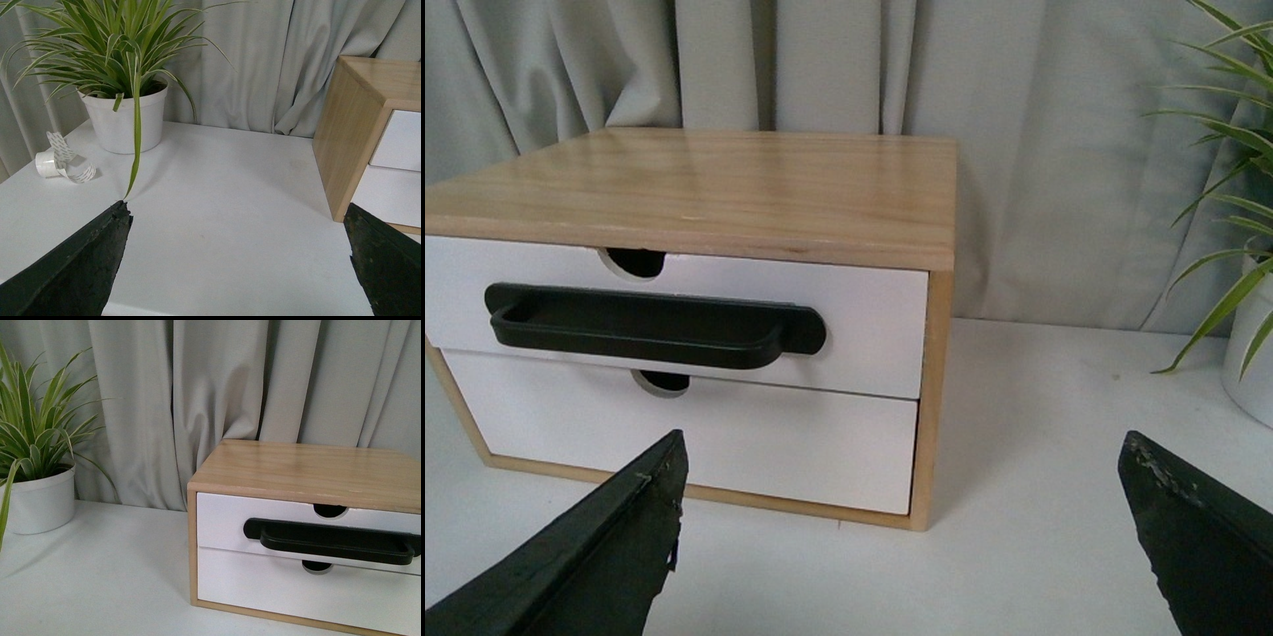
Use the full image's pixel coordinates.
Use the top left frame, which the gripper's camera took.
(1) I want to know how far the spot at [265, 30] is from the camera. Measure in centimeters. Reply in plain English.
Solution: The camera sees the spot at [265, 30] at a depth of 53.4 centimeters.
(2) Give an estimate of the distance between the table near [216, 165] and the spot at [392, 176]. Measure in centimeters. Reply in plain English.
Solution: Measured point to point, the table near [216, 165] and the spot at [392, 176] are 30.6 centimeters apart.
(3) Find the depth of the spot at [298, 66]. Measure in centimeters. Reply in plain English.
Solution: In camera coordinates, the spot at [298, 66] has a depth of 54.4 centimeters.
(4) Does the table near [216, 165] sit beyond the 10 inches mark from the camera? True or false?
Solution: true
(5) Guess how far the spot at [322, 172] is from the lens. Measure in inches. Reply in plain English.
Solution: The distance between the lens and the spot at [322, 172] is 20.7 inches.
